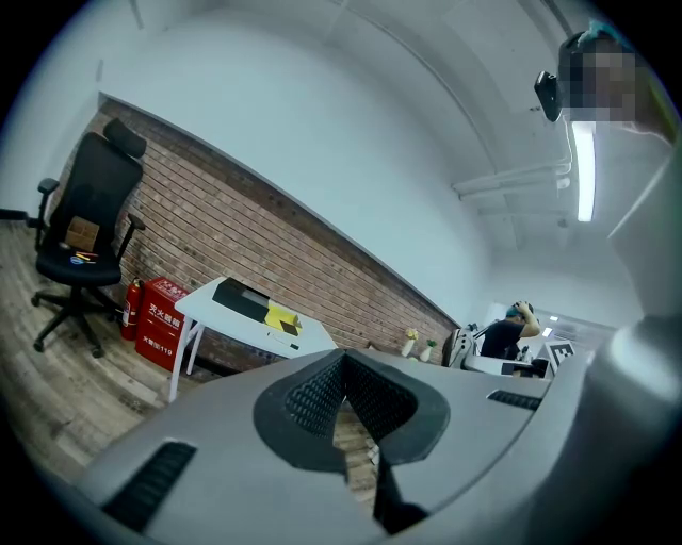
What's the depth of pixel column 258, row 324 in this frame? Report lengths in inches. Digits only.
25.8
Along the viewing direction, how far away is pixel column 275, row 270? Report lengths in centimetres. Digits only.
107.2
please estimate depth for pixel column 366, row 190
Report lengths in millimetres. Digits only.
1131
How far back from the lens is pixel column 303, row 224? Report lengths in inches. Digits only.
43.8
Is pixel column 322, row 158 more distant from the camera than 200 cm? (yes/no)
No
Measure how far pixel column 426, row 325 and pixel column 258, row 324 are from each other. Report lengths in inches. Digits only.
78.0
